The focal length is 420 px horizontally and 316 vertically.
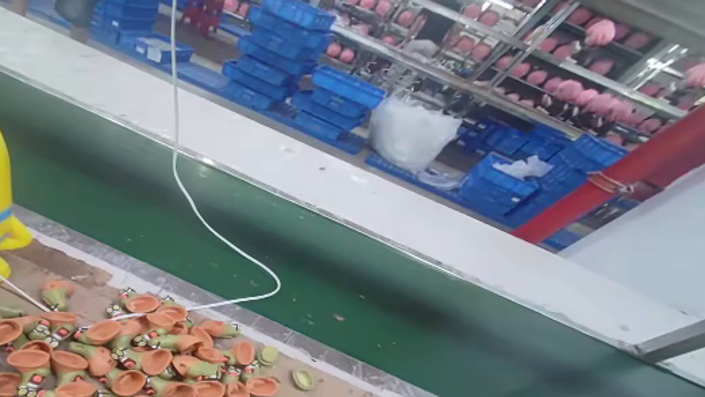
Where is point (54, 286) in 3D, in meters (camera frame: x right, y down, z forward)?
(-0.289, 0.099, 0.352)

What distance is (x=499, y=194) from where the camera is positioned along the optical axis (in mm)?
4050

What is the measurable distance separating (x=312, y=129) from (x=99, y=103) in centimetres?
282.3

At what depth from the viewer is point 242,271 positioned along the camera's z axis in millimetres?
582

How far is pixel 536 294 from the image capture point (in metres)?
1.01

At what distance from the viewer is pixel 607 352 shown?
2.983 feet

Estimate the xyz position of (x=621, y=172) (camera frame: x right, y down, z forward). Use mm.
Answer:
(893, -60, 2004)

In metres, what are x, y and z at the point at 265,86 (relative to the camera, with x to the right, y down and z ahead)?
(-0.681, -1.028, 3.564)

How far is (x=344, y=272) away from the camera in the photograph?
2.327 feet

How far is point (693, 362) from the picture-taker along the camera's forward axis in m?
1.06

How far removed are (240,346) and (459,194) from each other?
379.3 centimetres

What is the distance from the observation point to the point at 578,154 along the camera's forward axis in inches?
163.68

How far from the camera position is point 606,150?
3899 mm

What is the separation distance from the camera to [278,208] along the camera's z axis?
80.1 cm
